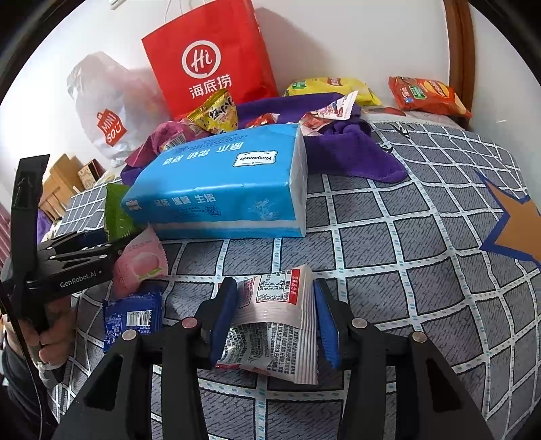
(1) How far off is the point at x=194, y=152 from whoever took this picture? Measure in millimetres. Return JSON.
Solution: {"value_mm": 156}
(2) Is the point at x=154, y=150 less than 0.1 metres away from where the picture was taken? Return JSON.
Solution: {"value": false}
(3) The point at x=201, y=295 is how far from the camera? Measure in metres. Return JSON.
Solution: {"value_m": 0.136}
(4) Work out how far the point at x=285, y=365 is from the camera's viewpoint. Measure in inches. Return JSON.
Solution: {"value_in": 3.3}
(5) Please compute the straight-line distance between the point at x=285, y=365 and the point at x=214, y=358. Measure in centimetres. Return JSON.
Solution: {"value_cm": 3.9}
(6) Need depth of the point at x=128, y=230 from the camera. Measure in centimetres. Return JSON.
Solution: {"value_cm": 16.8}
